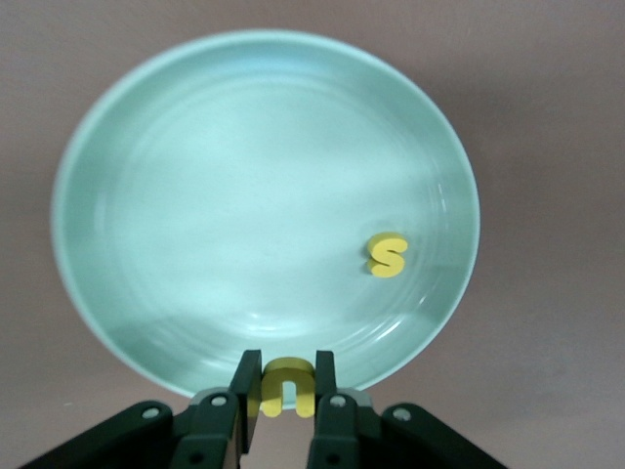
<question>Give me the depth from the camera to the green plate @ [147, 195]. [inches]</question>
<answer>7.2 in</answer>
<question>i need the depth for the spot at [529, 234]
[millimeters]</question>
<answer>218 mm</answer>
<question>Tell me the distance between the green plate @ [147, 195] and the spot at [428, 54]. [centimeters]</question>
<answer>14.7 cm</answer>
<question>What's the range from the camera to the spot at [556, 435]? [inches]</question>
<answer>12.0 in</answer>
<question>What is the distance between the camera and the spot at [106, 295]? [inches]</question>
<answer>7.5 in</answer>
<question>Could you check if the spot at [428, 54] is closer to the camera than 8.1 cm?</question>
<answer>no</answer>
